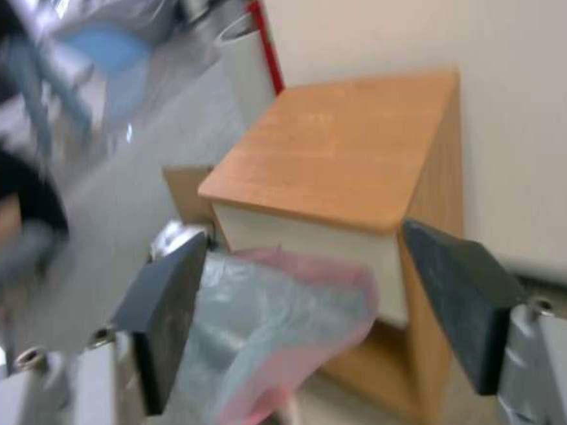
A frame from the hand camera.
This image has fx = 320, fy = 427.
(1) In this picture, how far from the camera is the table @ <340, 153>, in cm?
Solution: 52.4 centimetres.
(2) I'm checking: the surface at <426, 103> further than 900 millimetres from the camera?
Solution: No.
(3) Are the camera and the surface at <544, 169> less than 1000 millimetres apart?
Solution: Yes.
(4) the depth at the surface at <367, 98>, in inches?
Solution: 24.0 inches.
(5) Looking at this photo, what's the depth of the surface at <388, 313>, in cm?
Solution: 50.3 centimetres.
